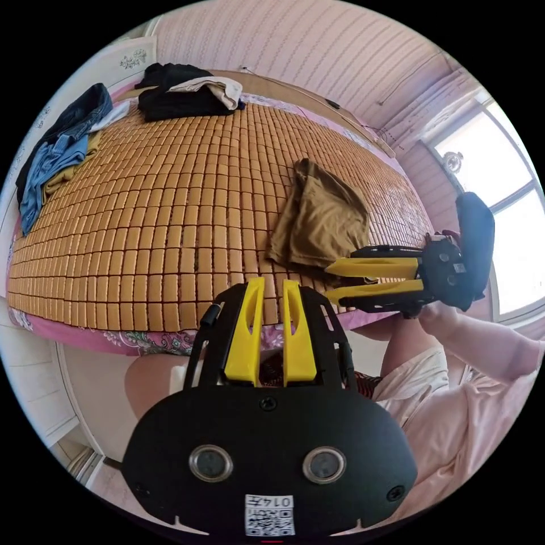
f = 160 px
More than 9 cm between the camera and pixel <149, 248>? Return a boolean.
true
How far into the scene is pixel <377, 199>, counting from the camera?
48.6 cm
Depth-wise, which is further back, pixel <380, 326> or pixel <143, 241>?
pixel <380, 326>
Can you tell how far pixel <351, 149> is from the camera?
56.5 cm
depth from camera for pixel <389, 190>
58.6 cm
